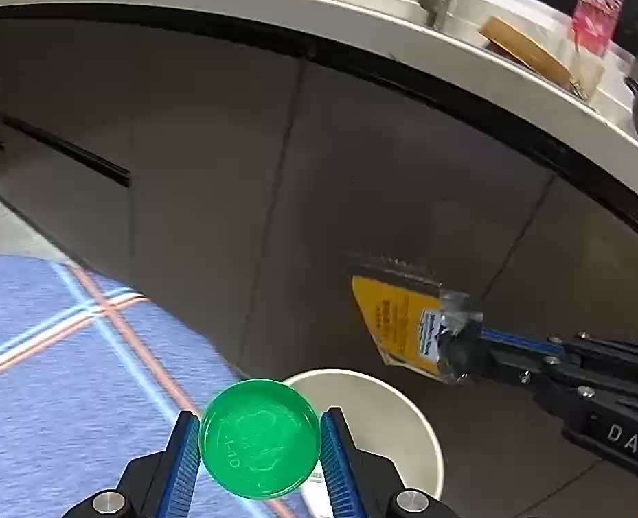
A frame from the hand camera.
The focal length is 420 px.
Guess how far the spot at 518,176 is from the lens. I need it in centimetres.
43.9

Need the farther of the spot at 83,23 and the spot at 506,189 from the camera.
spot at 83,23

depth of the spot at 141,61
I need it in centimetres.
62.5

